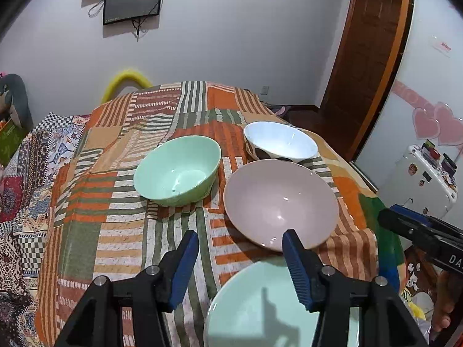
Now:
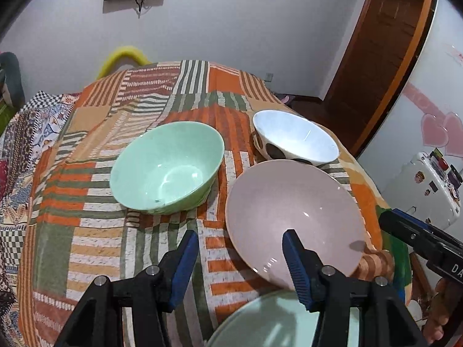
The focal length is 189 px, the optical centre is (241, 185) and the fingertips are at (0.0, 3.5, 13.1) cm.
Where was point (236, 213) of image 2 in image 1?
[234, 201]
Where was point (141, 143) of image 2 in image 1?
[155, 155]
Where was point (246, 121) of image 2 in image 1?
[240, 132]
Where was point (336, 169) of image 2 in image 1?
[319, 166]
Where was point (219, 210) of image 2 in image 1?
[220, 201]
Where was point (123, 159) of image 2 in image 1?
[142, 168]
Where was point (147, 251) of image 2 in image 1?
[164, 235]
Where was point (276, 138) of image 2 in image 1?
[263, 143]
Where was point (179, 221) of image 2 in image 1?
[189, 210]
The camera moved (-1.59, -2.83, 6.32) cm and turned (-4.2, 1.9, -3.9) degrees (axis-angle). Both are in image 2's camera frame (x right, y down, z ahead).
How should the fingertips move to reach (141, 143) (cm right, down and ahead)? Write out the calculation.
In image 1: (155, 155)
Lens distortion: too large to triangulate
Depth ≈ 23.2 cm
Right of the camera ≈ -13.9 cm
Down from the camera ≈ -5.9 cm
From the fingertips = (right, down, depth) - fingertips = (-13.9, -5.9, 23.2) - (0.0, 3.5, 13.1) = (-13.9, -9.4, 10.1) cm
Would closing now pinch that exact spot? no
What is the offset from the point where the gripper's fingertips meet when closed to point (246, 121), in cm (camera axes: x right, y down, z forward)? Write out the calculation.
In image 1: (240, 132)
Lens distortion: small
Without the rotation = (240, 132) rotated by (4.2, -1.9, 3.9) degrees = (238, 117)
Disparity in x = 238 - 246 = -8 px, too small to triangulate
Depth ≈ 33.1 cm
Right of the camera ≈ 1.0 cm
Down from the camera ≈ -11.7 cm
From the fingertips = (right, down, depth) - fingertips = (1.0, -11.7, 33.1) - (0.0, 3.5, 13.1) = (1.0, -15.2, 20.0) cm
Would closing now pinch that exact spot? no
